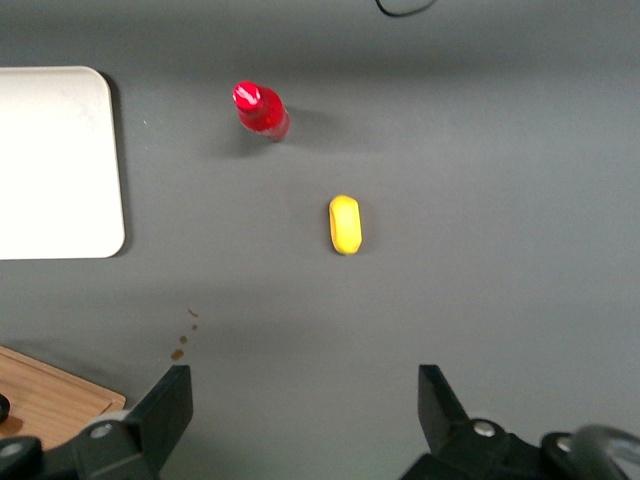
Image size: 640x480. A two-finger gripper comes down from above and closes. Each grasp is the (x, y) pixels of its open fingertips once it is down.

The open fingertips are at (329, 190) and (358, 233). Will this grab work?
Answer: No

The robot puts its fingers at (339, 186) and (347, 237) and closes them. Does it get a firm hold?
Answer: No

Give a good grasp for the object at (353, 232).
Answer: [[323, 225], [365, 222]]

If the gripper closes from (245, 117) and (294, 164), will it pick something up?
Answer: No

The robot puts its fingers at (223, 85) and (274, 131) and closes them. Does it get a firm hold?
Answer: Yes

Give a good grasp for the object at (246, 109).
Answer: [[236, 124], [276, 87]]

